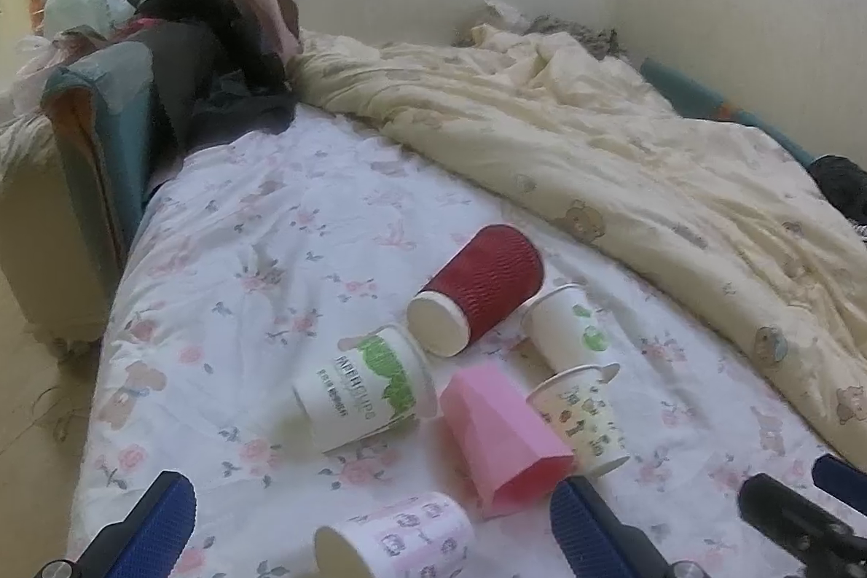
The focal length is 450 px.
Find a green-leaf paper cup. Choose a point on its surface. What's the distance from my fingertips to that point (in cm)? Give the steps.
Where the fingertips would meet: at (370, 469), depth ≈ 13.1 cm
Green-leaf paper cup: at (362, 388), depth ≈ 28.5 cm
Forward = object depth - fingertip depth = 28.5 - 13.1 = 15.4 cm
Right of the fingertips ≈ -0.6 cm
Down from the fingertips ≈ -1.2 cm
Total distance = √(forward² + right² + down²) = √(15.4² + (-0.6)² + (-1.2)²) = 15.5 cm
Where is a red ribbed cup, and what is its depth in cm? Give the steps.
Position in the image: (479, 290)
Opposite edges: (445, 264), (502, 321)
Size in the image = √((502 - 445)² + (321 - 264)²) = 81 px
True size ≈ 7.2 cm
Depth = focal length × true size / size in the image = 450 × 7.2 / 81 = 40.0 cm
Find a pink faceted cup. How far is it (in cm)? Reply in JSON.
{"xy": [500, 443], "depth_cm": 26.9}
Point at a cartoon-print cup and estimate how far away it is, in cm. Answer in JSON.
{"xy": [581, 418], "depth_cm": 28.1}
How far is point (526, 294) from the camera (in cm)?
40.2
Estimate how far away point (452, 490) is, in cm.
29.9
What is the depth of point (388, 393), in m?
0.287
